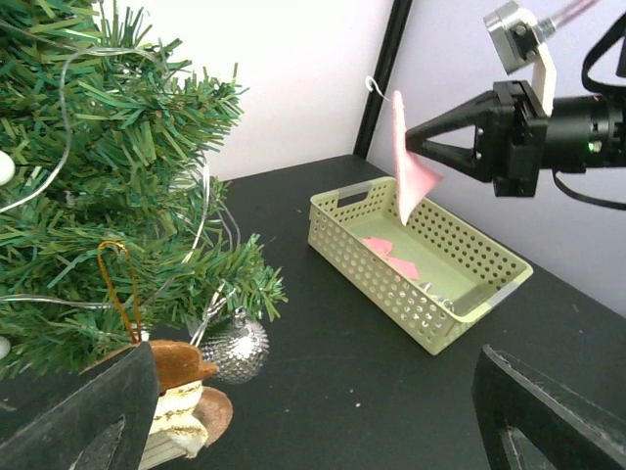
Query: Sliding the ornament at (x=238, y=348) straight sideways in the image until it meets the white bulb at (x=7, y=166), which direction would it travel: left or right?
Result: left
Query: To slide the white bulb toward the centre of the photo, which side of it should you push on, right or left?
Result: left
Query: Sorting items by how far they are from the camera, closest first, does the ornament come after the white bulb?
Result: yes
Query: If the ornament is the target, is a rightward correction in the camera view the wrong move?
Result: yes
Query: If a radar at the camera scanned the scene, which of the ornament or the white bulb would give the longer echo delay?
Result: the ornament
